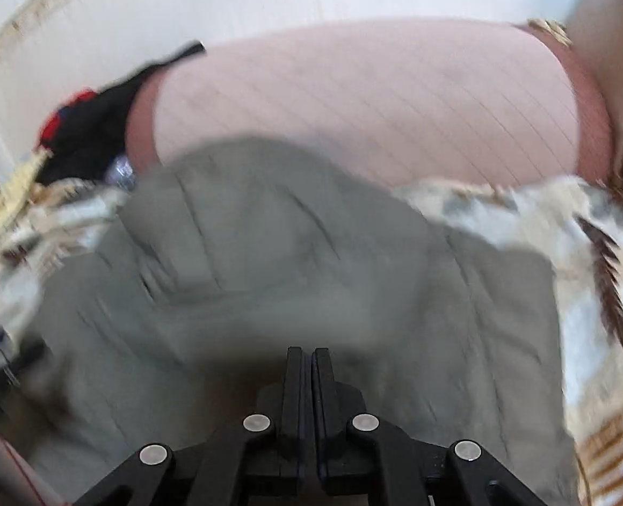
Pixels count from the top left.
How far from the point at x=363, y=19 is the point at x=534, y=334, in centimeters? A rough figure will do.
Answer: About 60 centimeters, straight-line.
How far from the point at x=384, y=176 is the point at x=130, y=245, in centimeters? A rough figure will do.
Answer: About 32 centimeters, straight-line.
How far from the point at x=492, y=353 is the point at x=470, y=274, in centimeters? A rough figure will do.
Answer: About 6 centimeters, straight-line.
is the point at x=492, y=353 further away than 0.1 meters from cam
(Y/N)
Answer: Y.
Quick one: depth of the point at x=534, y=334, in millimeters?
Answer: Around 173 millimeters.
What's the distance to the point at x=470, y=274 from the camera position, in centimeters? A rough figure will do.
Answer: Roughly 22 centimeters from the viewpoint.
